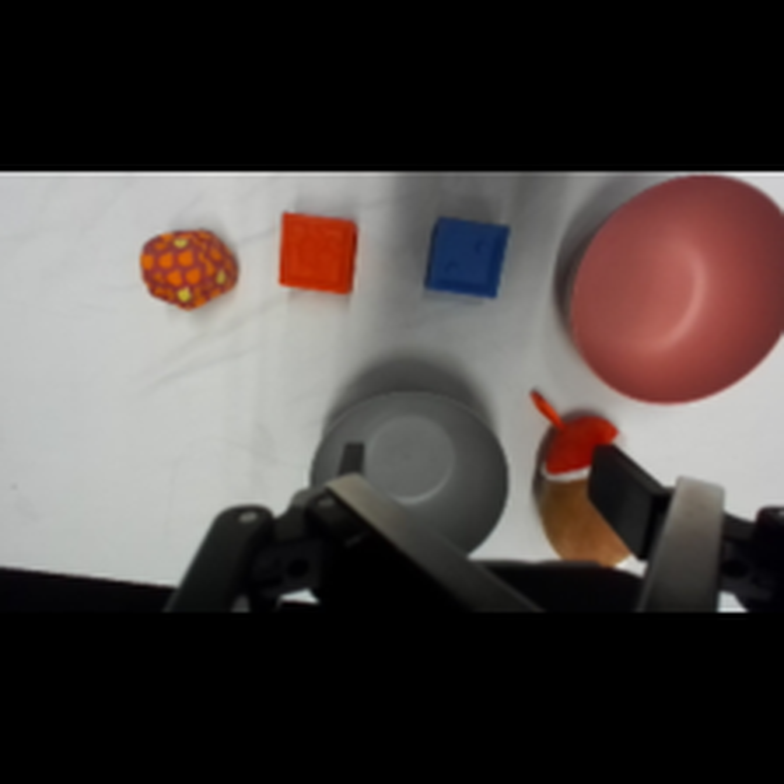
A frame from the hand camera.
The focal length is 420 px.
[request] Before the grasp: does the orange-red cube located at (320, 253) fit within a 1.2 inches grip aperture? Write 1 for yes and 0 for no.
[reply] 0
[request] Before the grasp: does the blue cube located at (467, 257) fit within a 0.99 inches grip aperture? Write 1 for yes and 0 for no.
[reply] 0
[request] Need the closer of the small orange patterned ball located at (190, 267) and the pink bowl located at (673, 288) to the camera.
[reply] The small orange patterned ball.
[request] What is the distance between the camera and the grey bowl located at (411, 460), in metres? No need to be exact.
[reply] About 0.43 metres.
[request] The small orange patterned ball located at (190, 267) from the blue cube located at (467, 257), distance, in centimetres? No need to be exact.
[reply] About 22 centimetres.
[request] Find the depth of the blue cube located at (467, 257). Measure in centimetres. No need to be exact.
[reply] About 34 centimetres.
